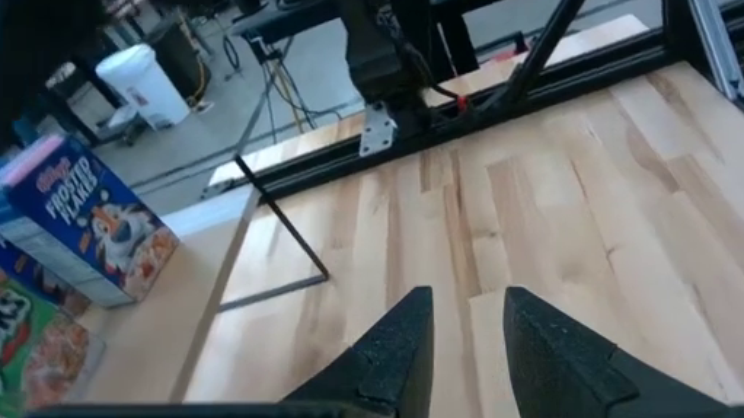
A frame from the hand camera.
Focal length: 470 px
The green cereal box seen at x=29, y=353 lies roughly 0.329 meters from the fingertips.
The separation between the fingertips and the blue cereal box seen at x=58, y=204 measures 0.352 meters.
